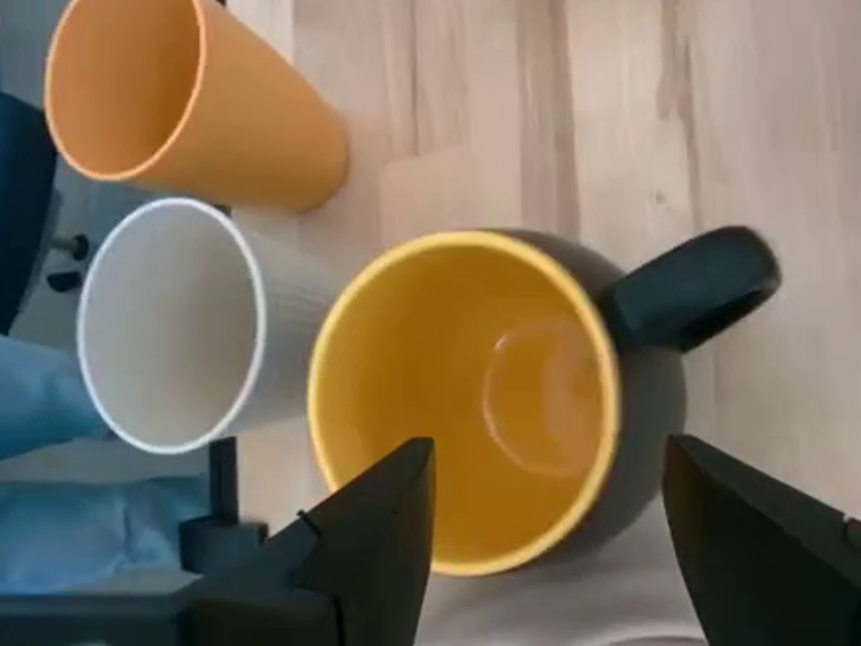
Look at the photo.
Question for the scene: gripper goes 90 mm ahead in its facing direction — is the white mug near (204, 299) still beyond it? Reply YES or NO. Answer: YES
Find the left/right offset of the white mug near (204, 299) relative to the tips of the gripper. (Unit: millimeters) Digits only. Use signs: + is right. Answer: -115
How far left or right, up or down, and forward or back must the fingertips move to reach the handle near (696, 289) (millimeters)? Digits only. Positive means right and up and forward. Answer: (+41, +15, +57)
